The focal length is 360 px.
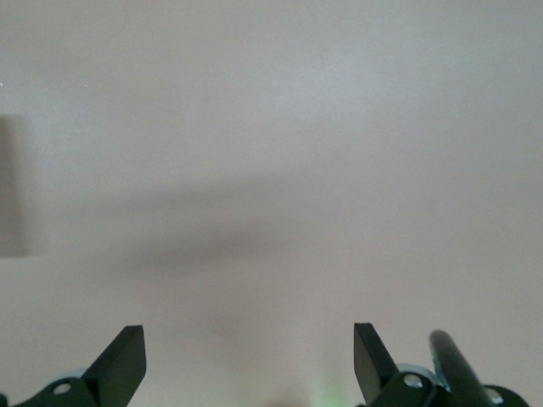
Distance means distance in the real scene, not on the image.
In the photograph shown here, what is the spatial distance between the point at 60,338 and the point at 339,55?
2.383 ft

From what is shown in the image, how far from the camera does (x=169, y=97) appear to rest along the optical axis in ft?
1.918

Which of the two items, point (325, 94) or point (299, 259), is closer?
point (325, 94)

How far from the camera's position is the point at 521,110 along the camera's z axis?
57.5 cm

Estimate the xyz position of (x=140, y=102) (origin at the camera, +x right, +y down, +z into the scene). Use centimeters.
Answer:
(-21.7, -16.9, 58.7)

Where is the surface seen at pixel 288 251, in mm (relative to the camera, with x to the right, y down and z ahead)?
(30, 86, 634)

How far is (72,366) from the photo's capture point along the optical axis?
27.25 inches

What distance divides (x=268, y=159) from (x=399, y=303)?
1.172 feet

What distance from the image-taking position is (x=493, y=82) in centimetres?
56.7

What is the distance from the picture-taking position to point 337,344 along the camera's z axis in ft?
2.198

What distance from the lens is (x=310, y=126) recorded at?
1.933ft

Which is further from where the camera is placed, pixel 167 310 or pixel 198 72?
pixel 167 310

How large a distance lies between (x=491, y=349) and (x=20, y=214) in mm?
901

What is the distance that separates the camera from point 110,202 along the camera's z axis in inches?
24.53

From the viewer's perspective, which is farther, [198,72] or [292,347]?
[292,347]

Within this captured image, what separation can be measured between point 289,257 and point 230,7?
1.392 feet

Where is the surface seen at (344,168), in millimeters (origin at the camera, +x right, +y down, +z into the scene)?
(124, -60, 602)

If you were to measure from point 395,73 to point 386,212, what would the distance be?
230mm

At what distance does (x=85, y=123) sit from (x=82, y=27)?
152 millimetres

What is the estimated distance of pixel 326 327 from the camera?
66.3 cm

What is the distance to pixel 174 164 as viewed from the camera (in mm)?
607
